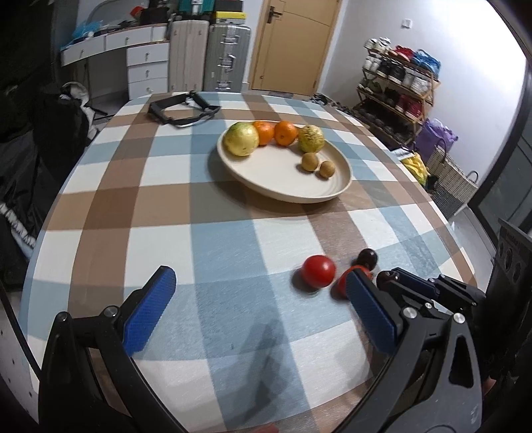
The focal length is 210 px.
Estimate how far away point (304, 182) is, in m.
0.275
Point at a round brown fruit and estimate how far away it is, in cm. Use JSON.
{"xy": [309, 161], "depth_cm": 27.9}
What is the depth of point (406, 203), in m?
0.305
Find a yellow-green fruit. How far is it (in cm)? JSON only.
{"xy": [241, 139], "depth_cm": 25.6}
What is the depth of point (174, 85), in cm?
134.6
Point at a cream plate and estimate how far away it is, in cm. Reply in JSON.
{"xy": [272, 170], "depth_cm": 28.0}
